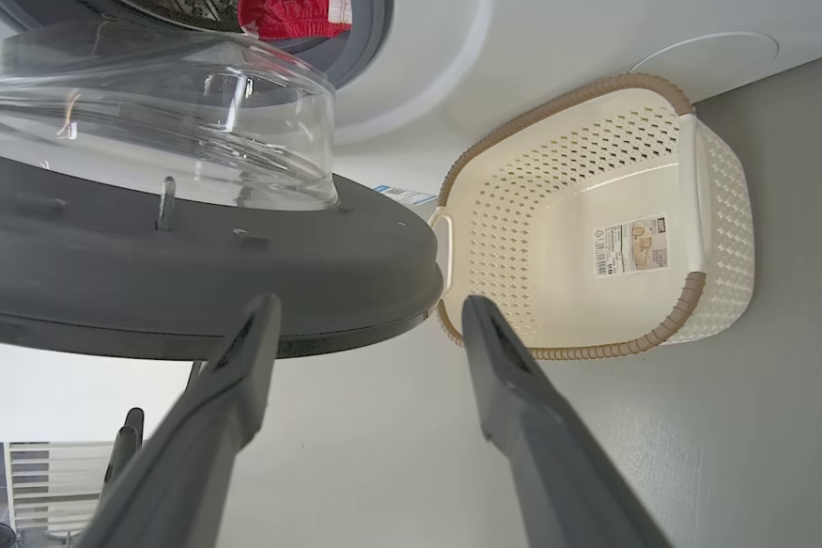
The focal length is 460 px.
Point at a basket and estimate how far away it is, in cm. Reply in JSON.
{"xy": [535, 206], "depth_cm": 58.6}
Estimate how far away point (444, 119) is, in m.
0.48
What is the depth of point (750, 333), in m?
0.38
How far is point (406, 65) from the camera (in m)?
0.42
